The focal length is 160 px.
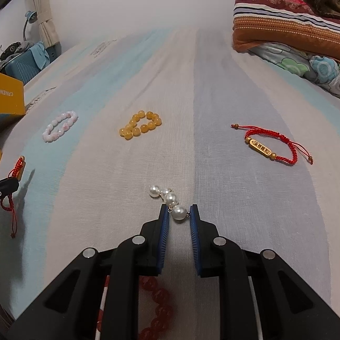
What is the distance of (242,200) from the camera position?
13.4cm

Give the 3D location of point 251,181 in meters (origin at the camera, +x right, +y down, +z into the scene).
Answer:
(0.080, 0.011, 0.144)

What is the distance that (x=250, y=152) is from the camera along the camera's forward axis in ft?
0.542

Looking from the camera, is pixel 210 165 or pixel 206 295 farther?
pixel 210 165

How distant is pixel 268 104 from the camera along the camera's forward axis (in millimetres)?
232

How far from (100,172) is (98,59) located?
688 mm

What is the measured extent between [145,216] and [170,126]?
0.379 ft

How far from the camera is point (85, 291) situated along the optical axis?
0.130ft

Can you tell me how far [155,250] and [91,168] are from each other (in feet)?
0.434

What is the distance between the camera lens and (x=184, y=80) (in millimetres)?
296

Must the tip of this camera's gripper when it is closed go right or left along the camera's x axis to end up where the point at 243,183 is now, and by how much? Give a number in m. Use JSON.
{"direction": "right", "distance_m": 0.061}

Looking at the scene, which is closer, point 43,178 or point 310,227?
point 310,227

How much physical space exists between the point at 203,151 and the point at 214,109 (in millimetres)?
90

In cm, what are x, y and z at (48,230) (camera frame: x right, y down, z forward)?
(-12.9, 6.3, 12.5)

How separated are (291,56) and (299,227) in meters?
0.696

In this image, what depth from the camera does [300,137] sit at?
0.587ft

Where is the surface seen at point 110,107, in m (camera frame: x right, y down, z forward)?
(-0.100, -0.104, 0.242)

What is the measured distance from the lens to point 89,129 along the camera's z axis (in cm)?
20.9

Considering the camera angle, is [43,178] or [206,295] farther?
[43,178]

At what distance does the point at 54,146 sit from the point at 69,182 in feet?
0.291

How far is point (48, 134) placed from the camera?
0.216 meters

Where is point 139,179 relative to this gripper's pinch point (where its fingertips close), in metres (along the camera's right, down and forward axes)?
(-0.039, -0.028, 0.025)

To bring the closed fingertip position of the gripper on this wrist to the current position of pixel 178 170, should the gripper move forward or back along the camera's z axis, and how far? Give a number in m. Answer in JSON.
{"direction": "forward", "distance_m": 0.028}

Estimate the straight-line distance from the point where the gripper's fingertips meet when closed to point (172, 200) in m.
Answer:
0.015

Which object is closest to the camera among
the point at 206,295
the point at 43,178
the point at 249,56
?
the point at 206,295

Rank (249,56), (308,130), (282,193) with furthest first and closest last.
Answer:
(249,56) > (308,130) > (282,193)

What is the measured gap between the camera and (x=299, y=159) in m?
0.155
